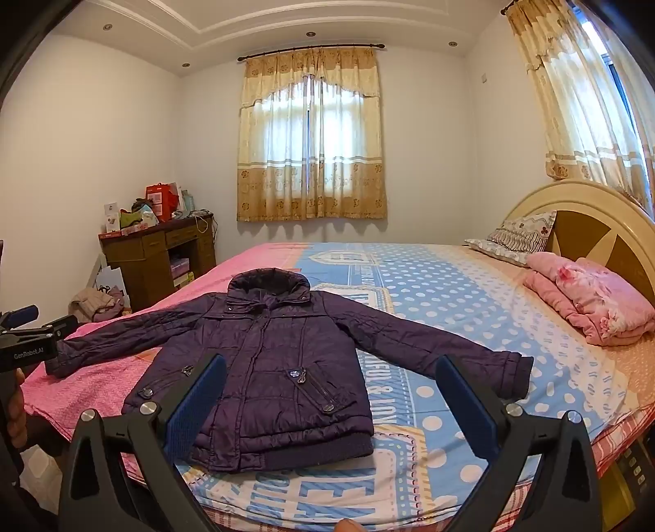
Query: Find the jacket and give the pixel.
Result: column 270, row 360
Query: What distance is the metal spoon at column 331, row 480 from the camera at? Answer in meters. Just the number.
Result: Not found
